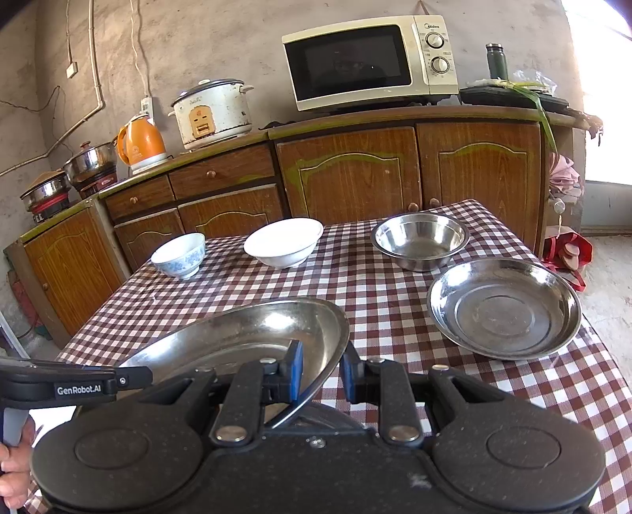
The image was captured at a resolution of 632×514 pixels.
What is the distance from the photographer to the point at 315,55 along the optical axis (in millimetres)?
652

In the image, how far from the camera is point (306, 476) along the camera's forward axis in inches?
1.77

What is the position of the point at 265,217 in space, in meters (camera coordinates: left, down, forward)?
(0.158, -0.183, 0.878)

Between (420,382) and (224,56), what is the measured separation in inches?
57.42

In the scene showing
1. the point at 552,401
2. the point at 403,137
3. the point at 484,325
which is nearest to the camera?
the point at 552,401

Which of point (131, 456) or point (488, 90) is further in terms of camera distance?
point (488, 90)

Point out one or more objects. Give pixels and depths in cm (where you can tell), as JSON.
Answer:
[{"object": "steel bowl", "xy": [420, 239], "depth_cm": 52.0}, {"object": "white bowl", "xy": [283, 241], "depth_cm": 60.3}, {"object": "tablecloth", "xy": [374, 285], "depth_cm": 45.4}, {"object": "patterned bowl", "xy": [179, 253]}, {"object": "raised plate", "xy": [245, 336], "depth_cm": 21.3}]

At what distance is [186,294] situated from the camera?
54.4 cm

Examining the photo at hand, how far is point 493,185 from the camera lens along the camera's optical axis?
675mm

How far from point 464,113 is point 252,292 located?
2.160 ft

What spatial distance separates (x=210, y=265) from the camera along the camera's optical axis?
63.3 cm

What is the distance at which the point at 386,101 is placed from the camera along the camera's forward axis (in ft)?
2.317

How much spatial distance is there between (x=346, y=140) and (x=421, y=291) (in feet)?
1.573

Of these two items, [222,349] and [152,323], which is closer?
[222,349]

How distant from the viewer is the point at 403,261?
17.97 inches

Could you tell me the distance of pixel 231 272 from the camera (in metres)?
0.580

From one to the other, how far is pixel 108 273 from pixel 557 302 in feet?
4.690

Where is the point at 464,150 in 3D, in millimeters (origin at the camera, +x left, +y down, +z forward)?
(-383, -331, 649)
